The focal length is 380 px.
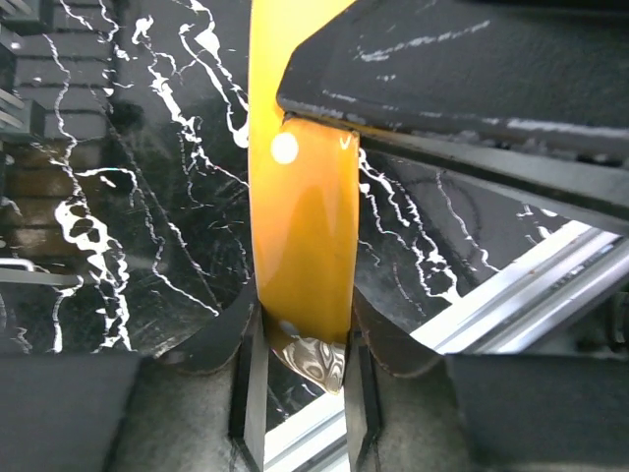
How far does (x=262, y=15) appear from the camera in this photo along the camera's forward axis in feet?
0.270

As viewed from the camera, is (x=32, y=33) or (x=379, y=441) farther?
(x=32, y=33)

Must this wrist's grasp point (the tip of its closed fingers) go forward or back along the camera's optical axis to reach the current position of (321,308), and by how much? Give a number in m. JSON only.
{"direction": "back", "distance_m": 0.047}

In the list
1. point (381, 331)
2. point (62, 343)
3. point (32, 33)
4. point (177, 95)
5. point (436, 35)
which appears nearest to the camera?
point (436, 35)

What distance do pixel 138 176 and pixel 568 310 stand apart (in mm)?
314

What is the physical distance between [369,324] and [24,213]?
26.5 cm

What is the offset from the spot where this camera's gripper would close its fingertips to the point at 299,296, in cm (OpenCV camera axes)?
(-0.3, -0.4, -4.7)

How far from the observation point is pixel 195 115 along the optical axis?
0.270 metres

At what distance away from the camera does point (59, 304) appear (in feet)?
0.816

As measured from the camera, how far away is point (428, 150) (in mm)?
65

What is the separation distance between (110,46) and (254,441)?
302mm

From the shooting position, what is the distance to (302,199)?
0.293 ft

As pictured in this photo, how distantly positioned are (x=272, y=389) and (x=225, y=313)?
25mm

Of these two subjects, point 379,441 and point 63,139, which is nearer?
point 379,441

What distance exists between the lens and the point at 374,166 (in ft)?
0.899

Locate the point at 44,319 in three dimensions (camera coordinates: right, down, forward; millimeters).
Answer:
(-177, 52, 247)

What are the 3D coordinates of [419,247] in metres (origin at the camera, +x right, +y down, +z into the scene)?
(0.072, 0.005, 0.269)

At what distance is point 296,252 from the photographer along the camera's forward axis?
9.6 centimetres

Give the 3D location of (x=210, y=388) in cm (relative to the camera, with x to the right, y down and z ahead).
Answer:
(-1.2, 1.7, 4.5)

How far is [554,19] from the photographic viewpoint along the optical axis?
52 mm

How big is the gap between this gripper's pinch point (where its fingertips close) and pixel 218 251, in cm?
12.8

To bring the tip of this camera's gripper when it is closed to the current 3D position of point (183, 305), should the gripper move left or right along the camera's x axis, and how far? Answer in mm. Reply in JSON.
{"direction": "left", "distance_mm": 86}

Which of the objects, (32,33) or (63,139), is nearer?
(32,33)

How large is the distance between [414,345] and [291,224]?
39mm

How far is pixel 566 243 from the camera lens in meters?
0.277

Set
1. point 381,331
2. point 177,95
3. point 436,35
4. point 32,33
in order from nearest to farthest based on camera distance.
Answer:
point 436,35 → point 381,331 → point 32,33 → point 177,95

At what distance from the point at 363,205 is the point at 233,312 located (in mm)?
180
